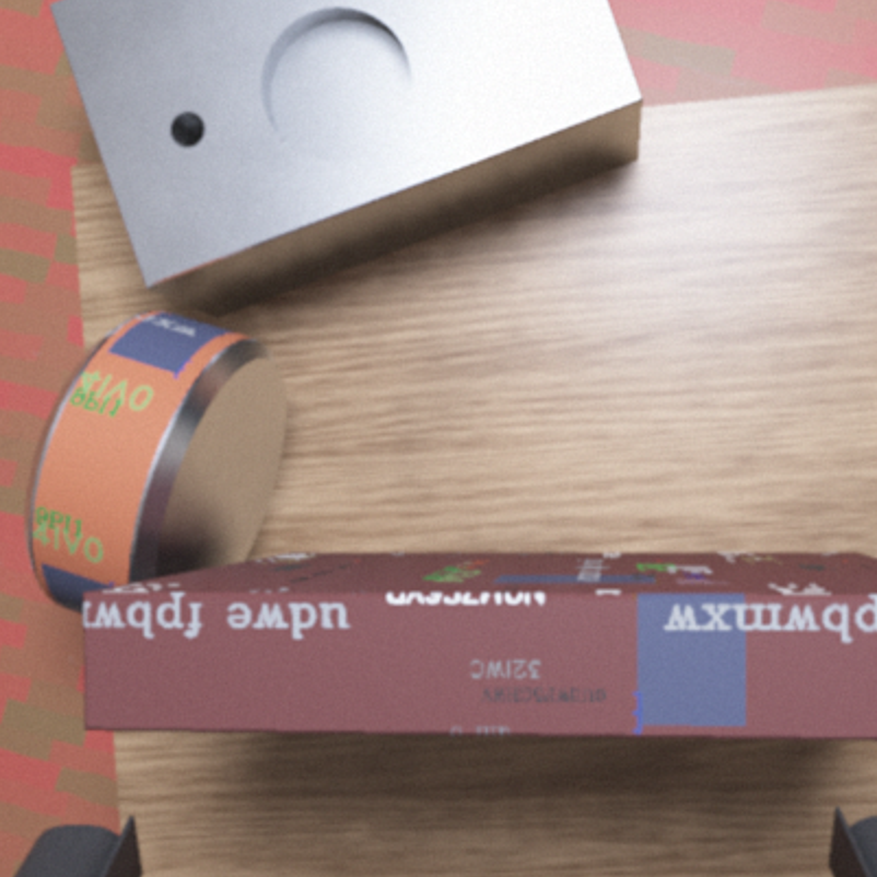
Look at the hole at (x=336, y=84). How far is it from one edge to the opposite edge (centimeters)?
4.0
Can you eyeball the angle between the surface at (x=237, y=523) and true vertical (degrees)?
0
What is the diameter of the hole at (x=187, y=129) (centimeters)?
1.0
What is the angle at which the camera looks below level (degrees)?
80
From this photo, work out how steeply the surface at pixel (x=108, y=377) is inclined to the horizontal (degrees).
31
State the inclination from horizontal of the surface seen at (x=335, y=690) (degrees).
0
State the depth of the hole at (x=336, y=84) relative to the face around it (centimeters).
0.8
